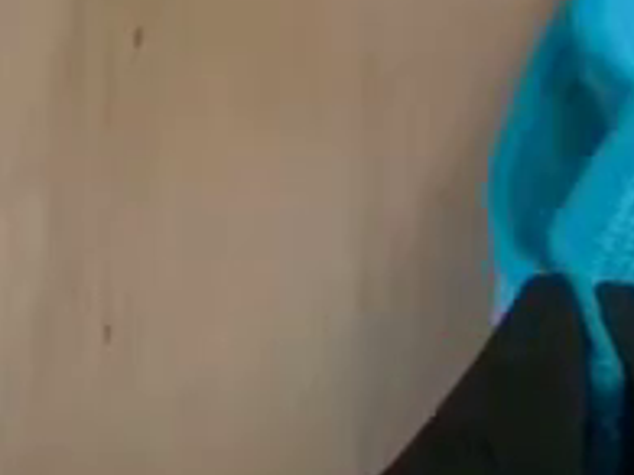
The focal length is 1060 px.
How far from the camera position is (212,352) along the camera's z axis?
16.0 cm

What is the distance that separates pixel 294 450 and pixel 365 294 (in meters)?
0.026

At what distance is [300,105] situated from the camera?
173 mm

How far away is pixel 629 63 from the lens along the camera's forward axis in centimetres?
18.0

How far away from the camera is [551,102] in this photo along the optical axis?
18.0cm

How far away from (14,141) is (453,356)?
0.241ft

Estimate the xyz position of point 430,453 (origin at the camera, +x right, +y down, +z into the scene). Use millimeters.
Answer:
(8, 14, 70)

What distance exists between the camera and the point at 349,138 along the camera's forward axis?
0.174 meters

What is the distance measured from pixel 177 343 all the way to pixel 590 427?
0.272 feet

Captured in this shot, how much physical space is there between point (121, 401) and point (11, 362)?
16 mm

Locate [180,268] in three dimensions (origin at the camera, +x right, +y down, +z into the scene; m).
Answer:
(-0.019, 0.004, 0.162)

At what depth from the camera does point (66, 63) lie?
167 mm

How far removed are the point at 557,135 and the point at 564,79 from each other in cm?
1.1

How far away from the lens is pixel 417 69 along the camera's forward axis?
0.589 ft

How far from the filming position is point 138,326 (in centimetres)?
15.9

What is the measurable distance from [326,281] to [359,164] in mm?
20

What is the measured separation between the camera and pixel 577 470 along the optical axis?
0.224ft

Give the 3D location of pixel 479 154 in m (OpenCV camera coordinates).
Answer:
(0.028, -0.014, 0.178)
